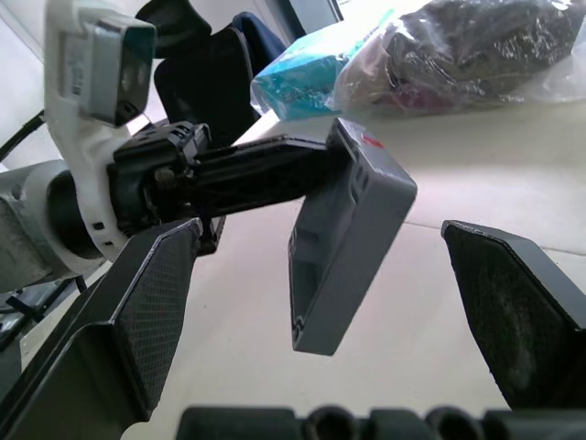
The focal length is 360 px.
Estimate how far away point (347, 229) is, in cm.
10.3
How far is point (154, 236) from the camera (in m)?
0.082
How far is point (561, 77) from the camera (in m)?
0.303
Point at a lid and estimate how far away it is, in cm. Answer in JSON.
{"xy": [348, 229], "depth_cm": 10.3}
